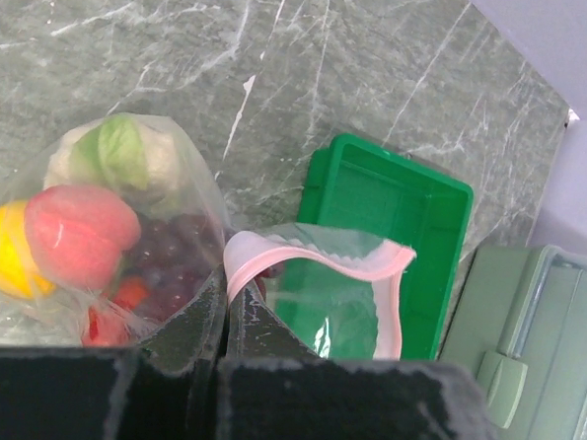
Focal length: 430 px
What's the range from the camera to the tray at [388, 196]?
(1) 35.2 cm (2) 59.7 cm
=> 2
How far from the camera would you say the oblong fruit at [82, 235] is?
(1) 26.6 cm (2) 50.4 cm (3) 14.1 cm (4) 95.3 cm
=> 1
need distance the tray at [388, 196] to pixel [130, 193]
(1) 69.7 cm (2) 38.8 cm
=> 2
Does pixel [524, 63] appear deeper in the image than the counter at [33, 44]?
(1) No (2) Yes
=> 2
